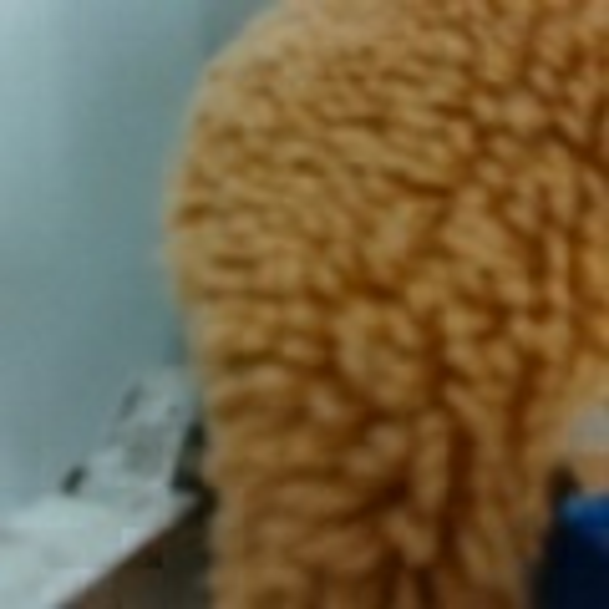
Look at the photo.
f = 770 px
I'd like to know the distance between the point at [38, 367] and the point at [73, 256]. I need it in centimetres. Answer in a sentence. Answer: In the real scene, the point at [38, 367] and the point at [73, 256] are separated by 2cm, point to point.
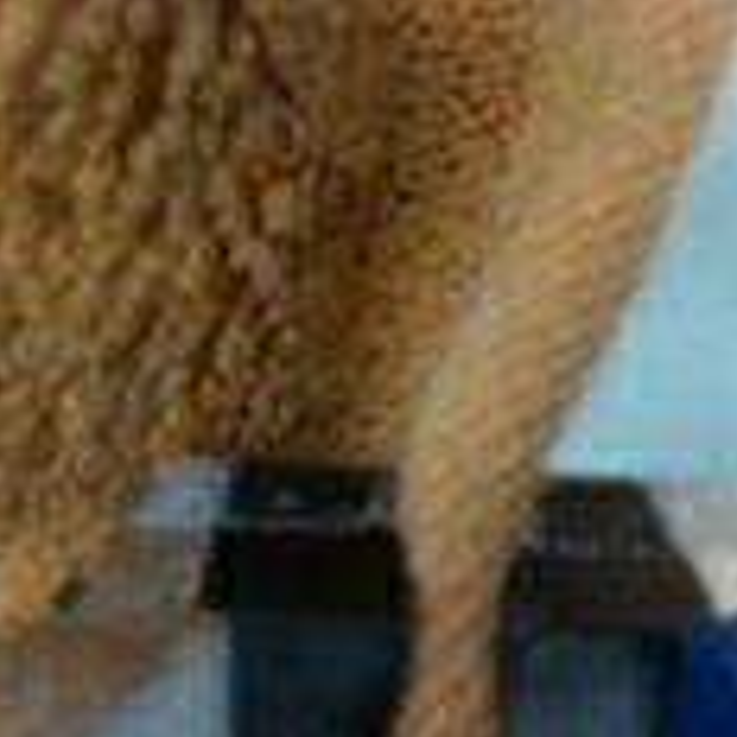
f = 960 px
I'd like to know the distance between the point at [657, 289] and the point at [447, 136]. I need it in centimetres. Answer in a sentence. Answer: In the real scene, the point at [657, 289] and the point at [447, 136] are separated by 3cm, point to point.
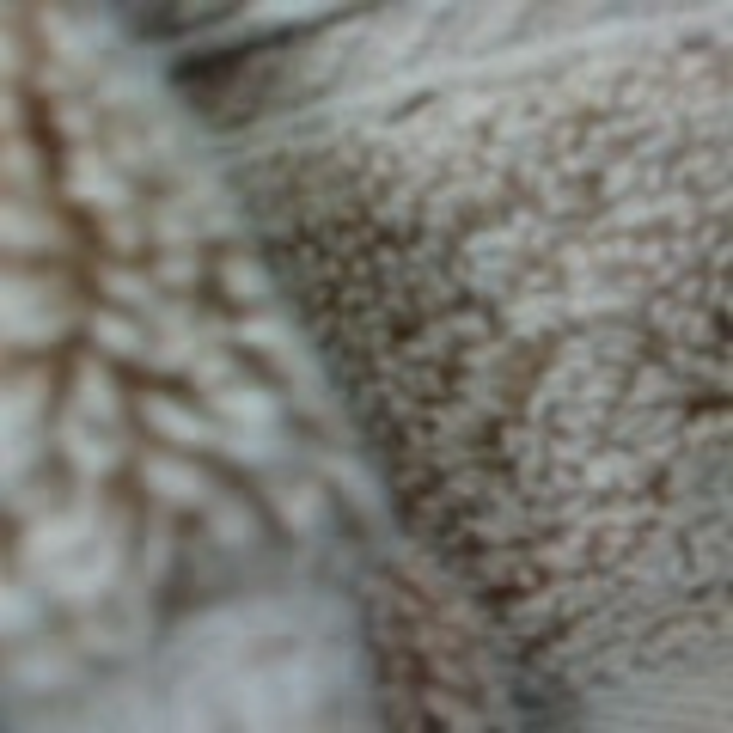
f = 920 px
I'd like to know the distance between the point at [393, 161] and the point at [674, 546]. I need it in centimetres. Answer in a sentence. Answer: In the real scene, the point at [393, 161] and the point at [674, 546] are separated by 3cm, point to point.
